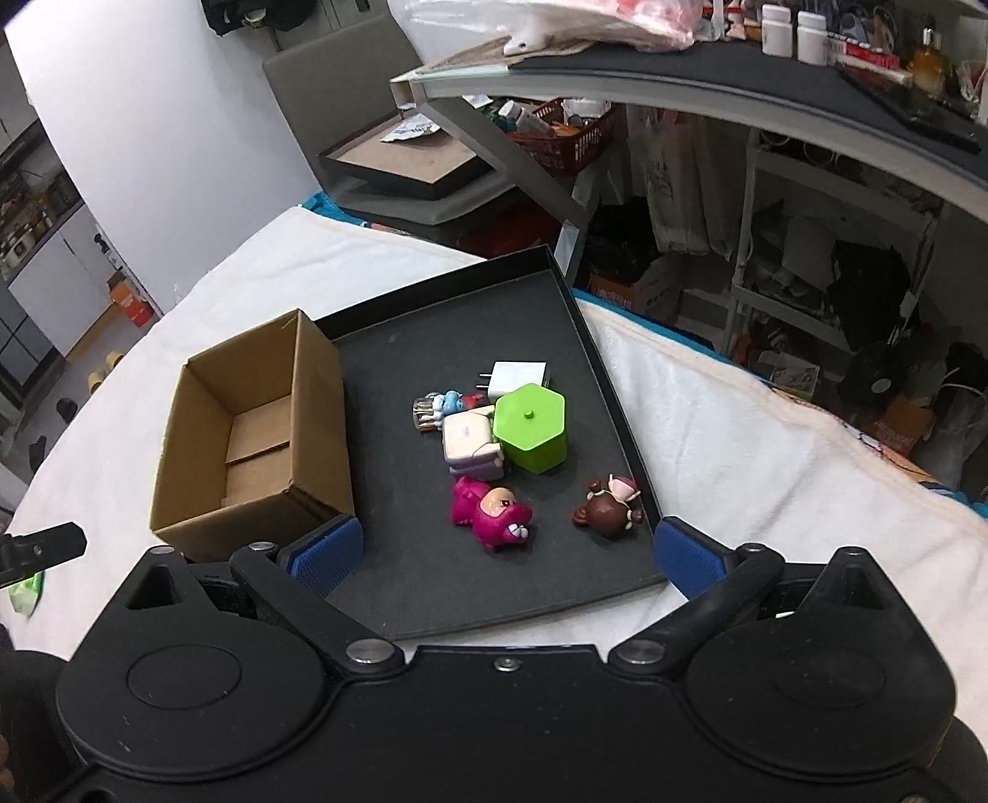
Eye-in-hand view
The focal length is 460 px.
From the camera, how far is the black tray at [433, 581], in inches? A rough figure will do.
Approx. 12 in.

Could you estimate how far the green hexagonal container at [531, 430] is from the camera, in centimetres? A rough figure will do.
Approx. 32 cm.

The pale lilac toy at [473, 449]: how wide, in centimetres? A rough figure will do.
Approx. 4 cm.

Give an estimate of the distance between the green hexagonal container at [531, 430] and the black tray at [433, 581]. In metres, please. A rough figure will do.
Approx. 0.13 m.

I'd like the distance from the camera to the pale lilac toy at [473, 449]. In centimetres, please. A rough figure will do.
Approx. 32 cm.

